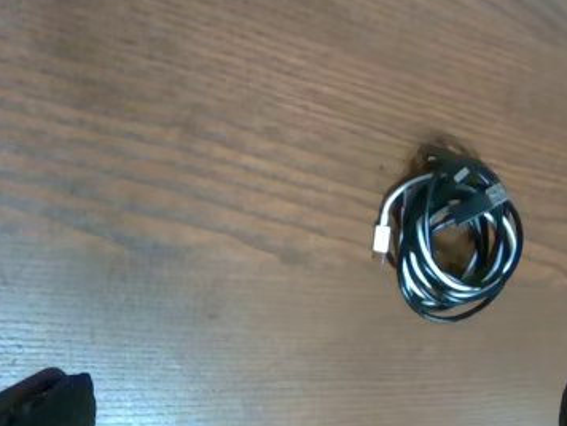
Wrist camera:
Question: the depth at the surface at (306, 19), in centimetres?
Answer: roughly 31.2 centimetres

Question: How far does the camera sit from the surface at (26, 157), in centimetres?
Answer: roughly 26.5 centimetres

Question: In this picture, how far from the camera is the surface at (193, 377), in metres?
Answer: roughly 0.308 metres

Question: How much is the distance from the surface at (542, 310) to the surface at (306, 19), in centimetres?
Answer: roughly 30.1 centimetres

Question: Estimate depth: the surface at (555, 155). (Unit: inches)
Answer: roughly 15.8 inches

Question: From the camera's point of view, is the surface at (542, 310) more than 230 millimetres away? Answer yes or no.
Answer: yes

